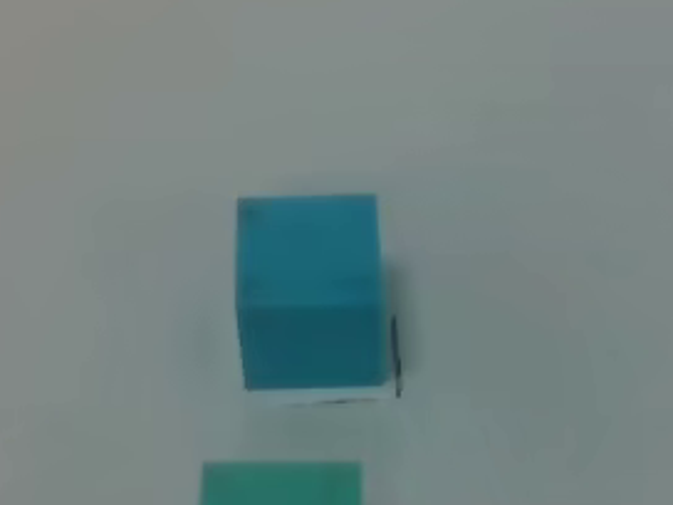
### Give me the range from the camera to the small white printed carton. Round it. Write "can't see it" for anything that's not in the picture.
can't see it

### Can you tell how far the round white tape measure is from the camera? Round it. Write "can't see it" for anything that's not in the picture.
can't see it

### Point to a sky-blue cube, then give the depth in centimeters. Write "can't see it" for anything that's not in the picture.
(310,288), 41 cm

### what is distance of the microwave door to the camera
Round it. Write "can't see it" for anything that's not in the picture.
can't see it

